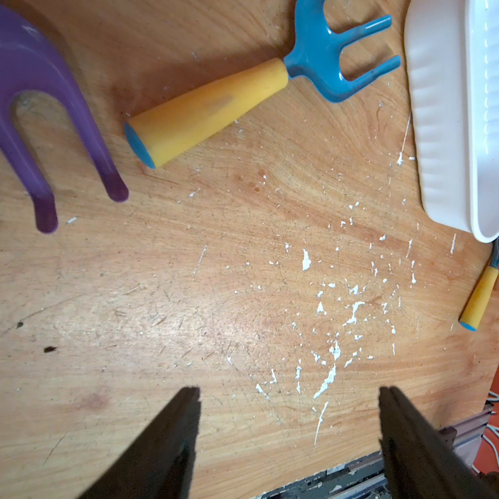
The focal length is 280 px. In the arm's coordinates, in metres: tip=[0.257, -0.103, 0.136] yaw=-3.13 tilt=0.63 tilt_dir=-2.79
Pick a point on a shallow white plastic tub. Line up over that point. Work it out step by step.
Shallow white plastic tub: pixel (482, 47)
Spot straight below the gripper: (185, 279)
Error right in the image ≈ 0.344 m
Error up in the image ≈ 0.187 m
Image right, in the arm's axes = (cos(yaw), sin(yaw)) = (cos(-3.13), sin(-3.13)) = (-1.000, -0.012)
Image up, in the arm's axes = (-sin(yaw), cos(yaw)) = (0.012, -1.000)
Move = error right × image right + error up × image up = 0.344 × (-1.000, -0.012) + 0.187 × (0.012, -1.000) = (-0.342, -0.191) m
Target = tip + move = (0.257, -0.103) + (-0.342, -0.191) = (-0.085, -0.294) m
Length of the move = √((-0.342)² + (-0.191)²) = 0.392 m
Lined up before moving (within 0.02 m)? 0.392 ≥ 0.02, so no
